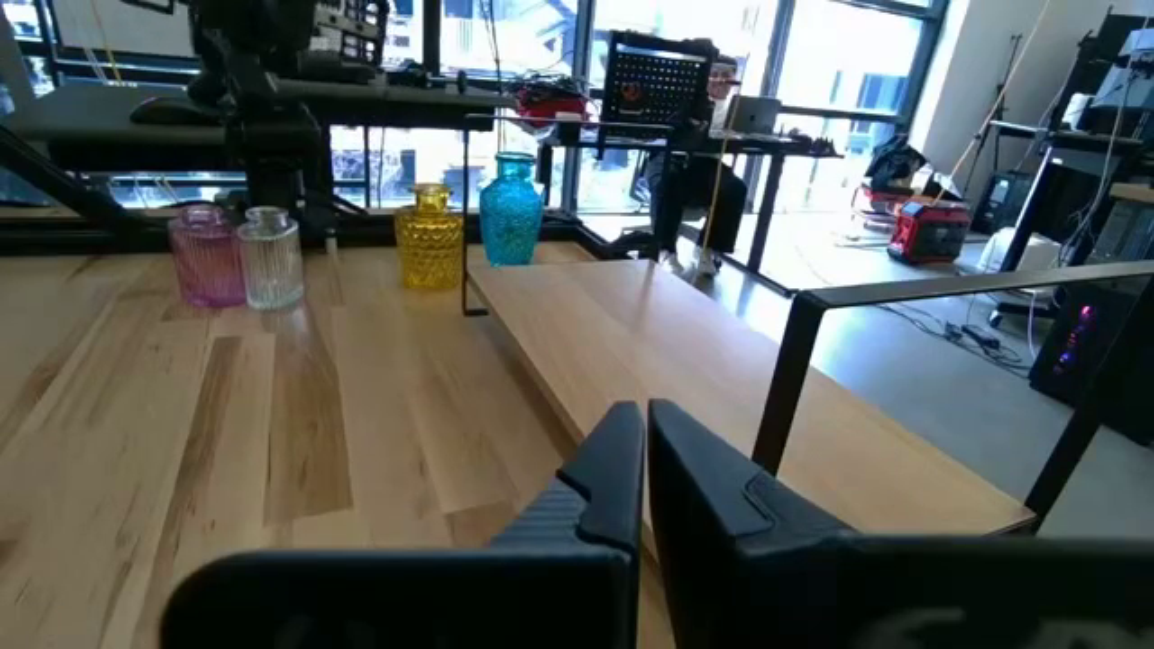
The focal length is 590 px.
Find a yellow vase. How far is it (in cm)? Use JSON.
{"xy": [430, 228], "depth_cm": 58.8}
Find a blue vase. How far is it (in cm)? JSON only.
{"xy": [511, 201], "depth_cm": 63.5}
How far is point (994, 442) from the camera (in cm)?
204.6
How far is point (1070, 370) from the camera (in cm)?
237.1
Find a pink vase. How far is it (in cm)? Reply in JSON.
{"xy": [202, 233], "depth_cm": 49.6}
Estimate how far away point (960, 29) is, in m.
4.12
